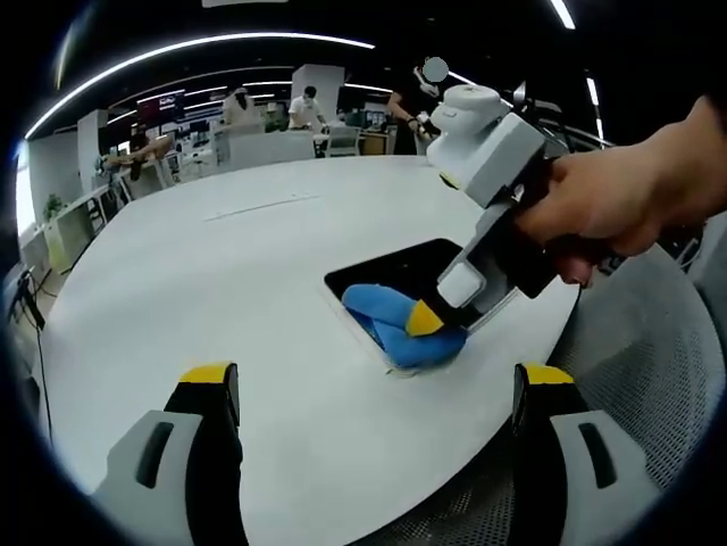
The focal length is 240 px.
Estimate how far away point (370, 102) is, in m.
4.090
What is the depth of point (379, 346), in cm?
22.5
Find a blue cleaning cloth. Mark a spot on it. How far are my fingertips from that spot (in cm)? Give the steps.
Where the fingertips would meet: at (367, 365), depth ≈ 12.4 cm
Blue cleaning cloth: at (379, 307), depth ≈ 22.6 cm
Ahead = object depth - fingertip depth = 22.6 - 12.4 = 10.2 cm
Right of the fingertips ≈ 1.0 cm
Down from the fingertips ≈ -1.8 cm
Distance = sqrt(ahead^2 + right^2 + down^2) = sqrt(10.2^2 + 1.0^2 + (-1.8)^2) = 10.4 cm
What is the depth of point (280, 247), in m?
0.384
